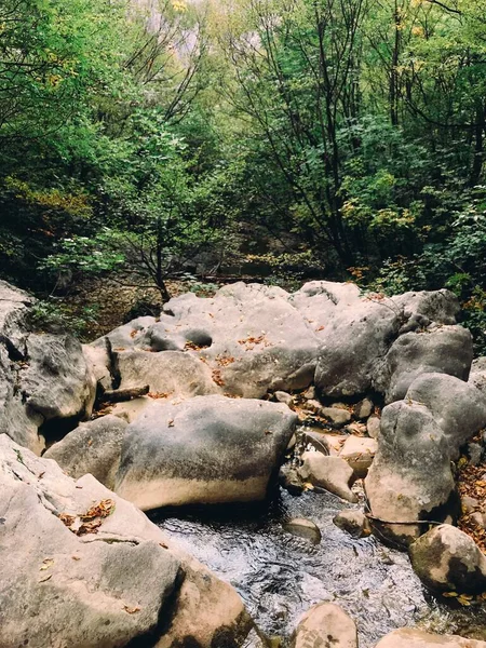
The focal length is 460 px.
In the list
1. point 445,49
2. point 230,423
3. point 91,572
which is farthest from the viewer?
point 445,49

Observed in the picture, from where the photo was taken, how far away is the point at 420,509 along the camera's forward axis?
528 cm

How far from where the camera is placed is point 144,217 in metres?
12.6

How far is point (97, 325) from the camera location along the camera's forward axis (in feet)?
43.5

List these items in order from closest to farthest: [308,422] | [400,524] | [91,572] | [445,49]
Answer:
[91,572], [400,524], [308,422], [445,49]

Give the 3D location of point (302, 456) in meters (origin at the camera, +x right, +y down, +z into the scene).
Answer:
(0.92, 2.03, 7.03)

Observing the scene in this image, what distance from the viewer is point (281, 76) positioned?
46.6 feet

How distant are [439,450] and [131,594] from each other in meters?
3.86

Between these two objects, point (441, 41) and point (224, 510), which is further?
point (441, 41)

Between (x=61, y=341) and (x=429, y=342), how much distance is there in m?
6.48

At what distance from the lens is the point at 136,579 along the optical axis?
3764mm

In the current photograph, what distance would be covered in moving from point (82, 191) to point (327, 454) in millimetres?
8895

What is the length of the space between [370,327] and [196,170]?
11.8m

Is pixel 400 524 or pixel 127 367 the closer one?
pixel 400 524

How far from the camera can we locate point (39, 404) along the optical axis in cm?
689

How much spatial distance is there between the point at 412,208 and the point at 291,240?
826 cm

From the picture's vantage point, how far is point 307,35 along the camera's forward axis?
13570 millimetres

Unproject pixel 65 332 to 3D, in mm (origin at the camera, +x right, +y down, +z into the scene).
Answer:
(-3307, 151, 8516)

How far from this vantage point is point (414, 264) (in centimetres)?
1138

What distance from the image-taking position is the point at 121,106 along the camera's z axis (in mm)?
16875

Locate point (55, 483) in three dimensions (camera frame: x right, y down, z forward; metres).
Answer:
(-1.92, 1.63, 4.69)

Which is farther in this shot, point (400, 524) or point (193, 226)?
point (193, 226)

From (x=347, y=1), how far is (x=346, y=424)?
38.0 feet
